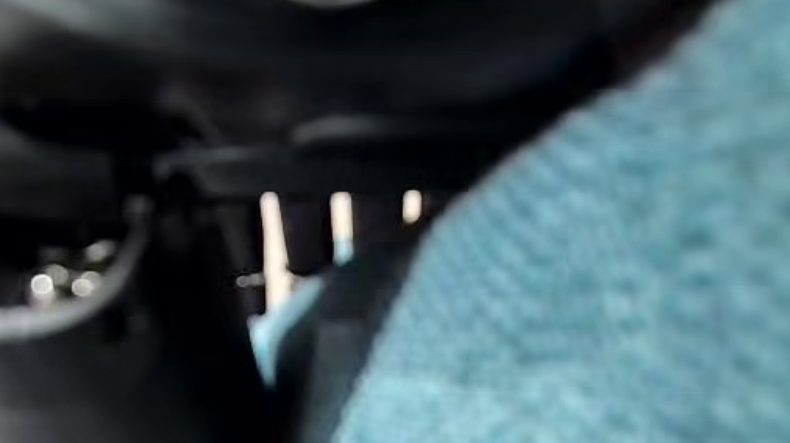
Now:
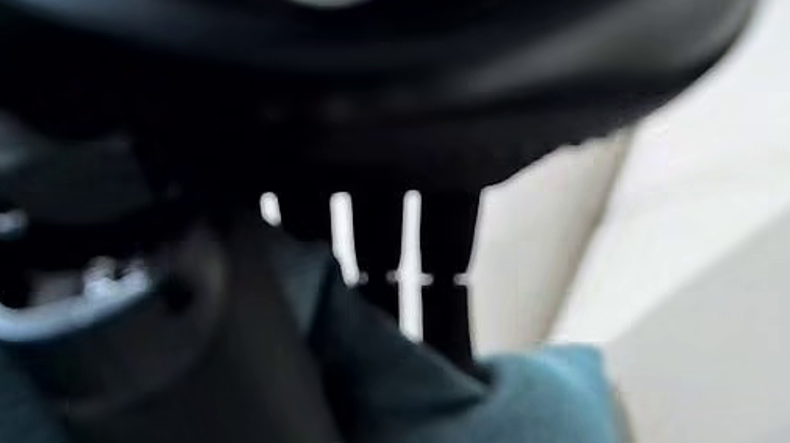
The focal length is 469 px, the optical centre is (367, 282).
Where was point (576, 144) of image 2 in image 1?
moved
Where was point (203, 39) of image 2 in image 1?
on the gripper
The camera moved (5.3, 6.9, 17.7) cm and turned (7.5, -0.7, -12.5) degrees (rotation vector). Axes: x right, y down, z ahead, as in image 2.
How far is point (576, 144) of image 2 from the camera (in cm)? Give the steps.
Match in image 1: it moved, so can't triangulate
Depth by eye ≈ 6.5 cm
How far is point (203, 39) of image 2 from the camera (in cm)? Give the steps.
Match in image 1: it moves with the camera, so can't triangulate
Depth by eye ≈ 4.8 cm
